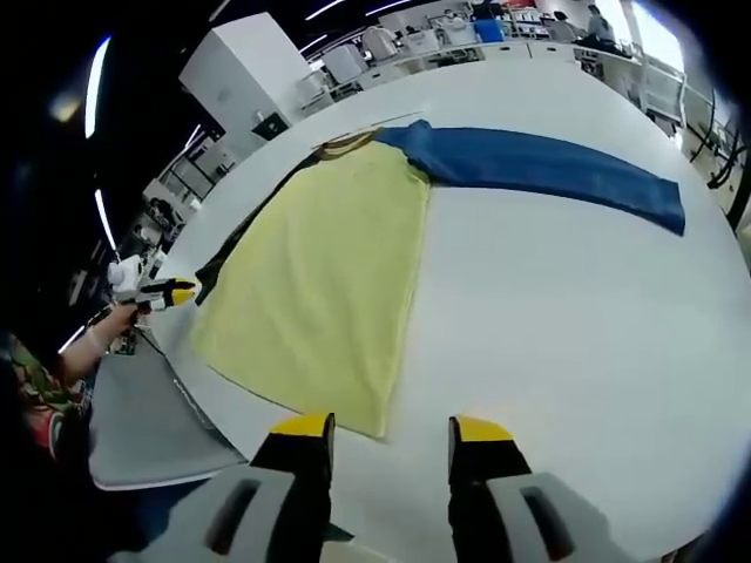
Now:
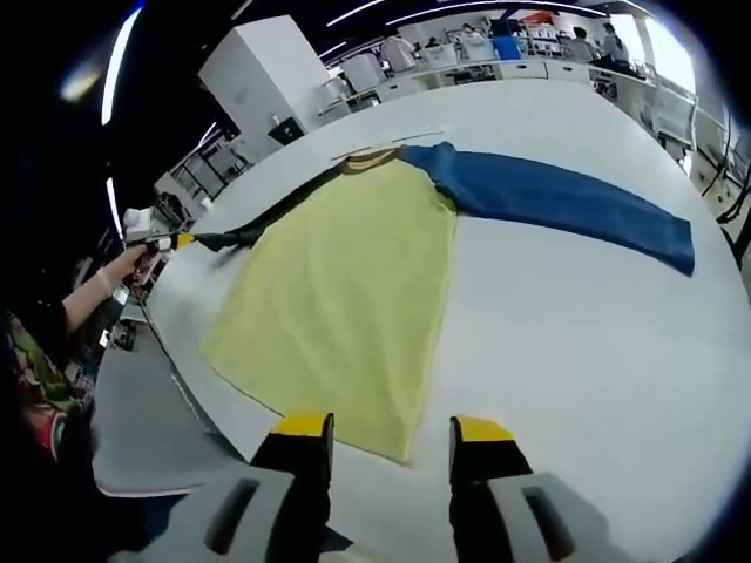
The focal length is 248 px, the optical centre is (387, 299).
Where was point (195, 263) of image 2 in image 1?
[187, 265]
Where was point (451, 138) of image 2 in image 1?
[427, 117]
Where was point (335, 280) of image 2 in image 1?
[312, 262]
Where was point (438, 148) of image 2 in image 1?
[413, 126]
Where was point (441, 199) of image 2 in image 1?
[415, 173]
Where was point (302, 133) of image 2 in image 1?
[286, 126]
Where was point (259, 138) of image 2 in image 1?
[245, 136]
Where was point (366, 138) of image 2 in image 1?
[347, 125]
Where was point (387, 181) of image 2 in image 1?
[364, 162]
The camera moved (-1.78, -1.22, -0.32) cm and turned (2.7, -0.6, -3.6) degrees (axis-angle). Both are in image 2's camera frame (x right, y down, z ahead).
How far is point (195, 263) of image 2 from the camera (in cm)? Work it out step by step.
Same point in image 1: (187, 265)
Lens distortion: too large to triangulate
Depth by eye: about 60.6 cm
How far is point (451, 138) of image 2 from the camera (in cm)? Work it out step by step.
Same point in image 1: (427, 117)
Lens distortion: too large to triangulate
Depth by eye: about 34.6 cm
